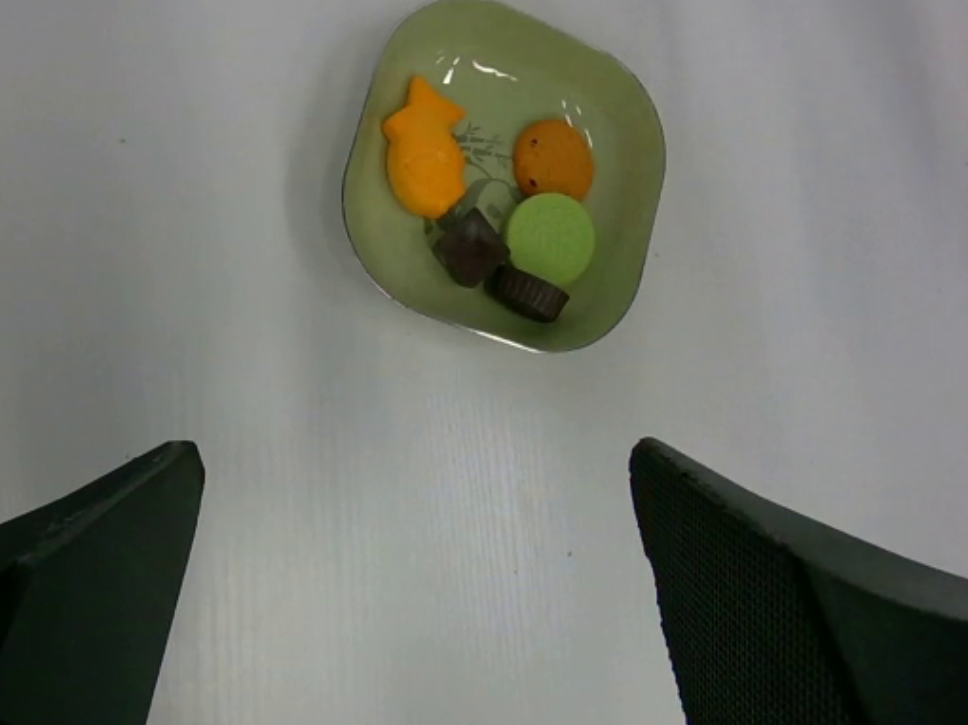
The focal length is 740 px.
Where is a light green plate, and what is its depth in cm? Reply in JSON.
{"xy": [502, 63], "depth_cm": 33.8}
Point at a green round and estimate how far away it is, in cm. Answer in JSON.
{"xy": [549, 230], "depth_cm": 34.1}
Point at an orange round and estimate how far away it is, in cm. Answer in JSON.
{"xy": [553, 158], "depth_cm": 34.6}
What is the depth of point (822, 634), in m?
0.079
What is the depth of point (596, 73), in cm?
33.8
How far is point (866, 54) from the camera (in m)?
0.426
